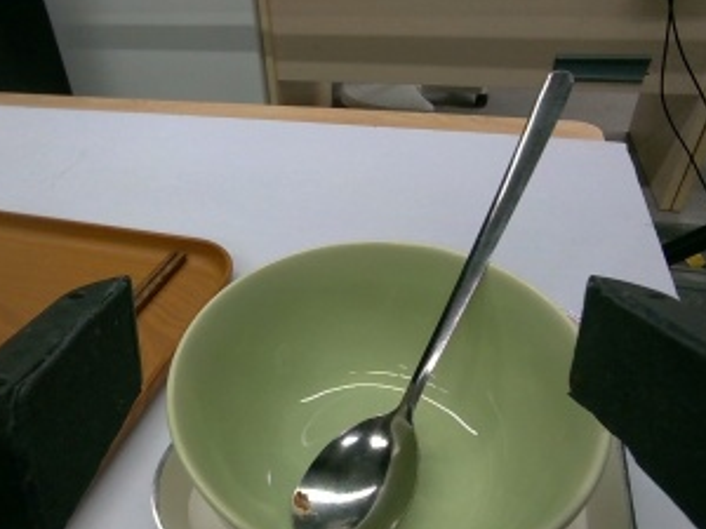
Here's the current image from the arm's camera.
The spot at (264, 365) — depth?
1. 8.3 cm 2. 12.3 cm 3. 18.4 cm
3.
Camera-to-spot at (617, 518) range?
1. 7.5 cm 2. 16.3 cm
2.
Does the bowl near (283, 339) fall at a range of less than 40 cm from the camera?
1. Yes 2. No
1.
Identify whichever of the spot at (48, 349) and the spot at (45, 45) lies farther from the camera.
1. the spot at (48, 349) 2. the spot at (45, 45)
2.
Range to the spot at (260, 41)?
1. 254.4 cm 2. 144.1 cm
2.
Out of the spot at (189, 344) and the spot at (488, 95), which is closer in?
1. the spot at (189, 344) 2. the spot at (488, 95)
1.
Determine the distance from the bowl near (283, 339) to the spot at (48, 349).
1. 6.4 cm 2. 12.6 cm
2.
